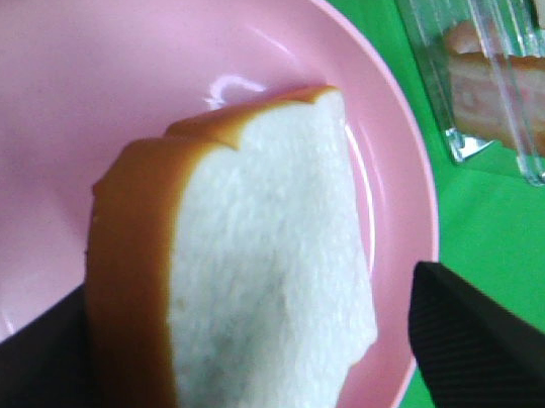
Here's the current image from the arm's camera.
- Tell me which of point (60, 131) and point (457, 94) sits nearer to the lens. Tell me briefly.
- Point (60, 131) is nearer.
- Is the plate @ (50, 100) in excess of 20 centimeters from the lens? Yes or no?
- no
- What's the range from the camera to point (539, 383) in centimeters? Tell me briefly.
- Depth: 7.2 centimeters.
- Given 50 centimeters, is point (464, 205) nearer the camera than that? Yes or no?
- yes
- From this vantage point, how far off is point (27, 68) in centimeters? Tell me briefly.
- 15.2 centimeters, roughly.
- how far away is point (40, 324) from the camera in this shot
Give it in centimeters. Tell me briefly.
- 9.1 centimeters.
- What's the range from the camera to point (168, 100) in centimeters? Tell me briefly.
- I'd estimate 17.6 centimeters.
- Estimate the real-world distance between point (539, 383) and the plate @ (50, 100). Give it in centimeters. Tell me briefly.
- Approximately 15.0 centimeters.
